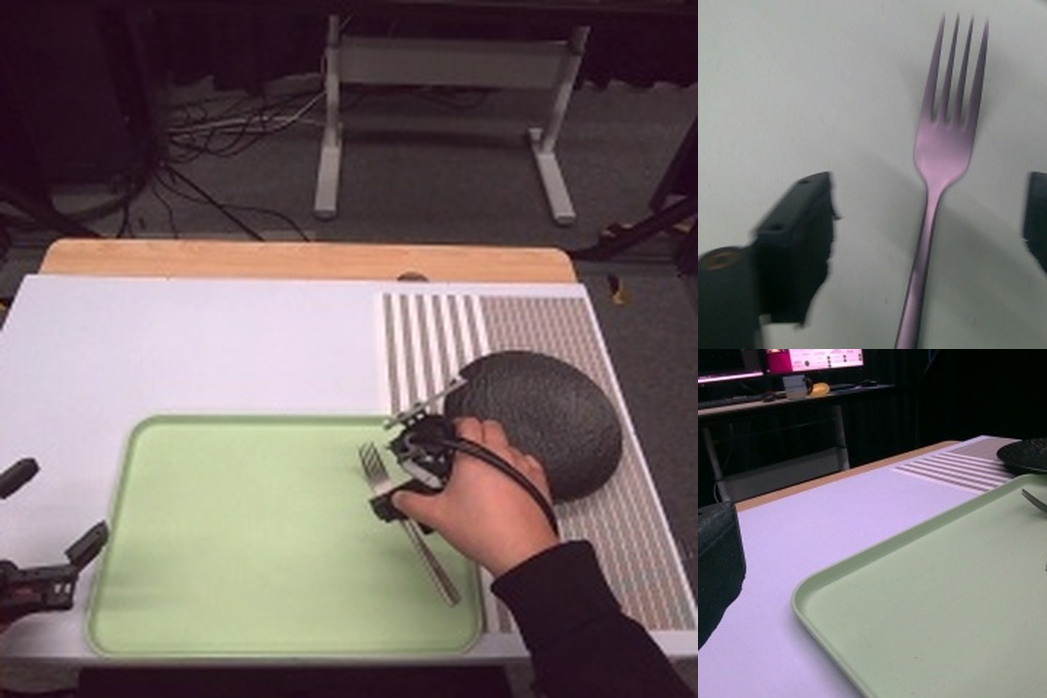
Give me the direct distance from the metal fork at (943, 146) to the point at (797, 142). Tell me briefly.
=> It comes to 6.5 cm.
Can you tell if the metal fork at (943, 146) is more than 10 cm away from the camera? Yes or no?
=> yes
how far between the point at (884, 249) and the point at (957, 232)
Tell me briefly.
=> Around 3.1 cm.
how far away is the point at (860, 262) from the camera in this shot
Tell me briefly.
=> Looks like 13.6 cm.
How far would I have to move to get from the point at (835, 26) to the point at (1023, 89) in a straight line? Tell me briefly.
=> They're about 8.9 cm apart.
